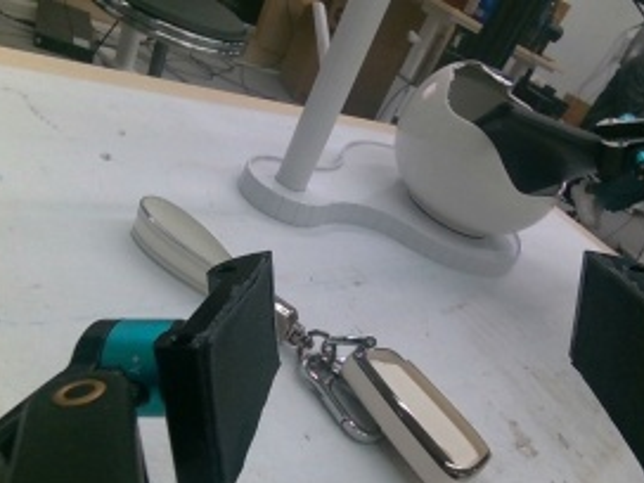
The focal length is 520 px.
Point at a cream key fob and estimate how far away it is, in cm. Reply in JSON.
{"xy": [439, 443], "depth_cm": 19.3}
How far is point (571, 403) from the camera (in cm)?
29.9
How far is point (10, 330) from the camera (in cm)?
16.8
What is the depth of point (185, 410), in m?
0.074
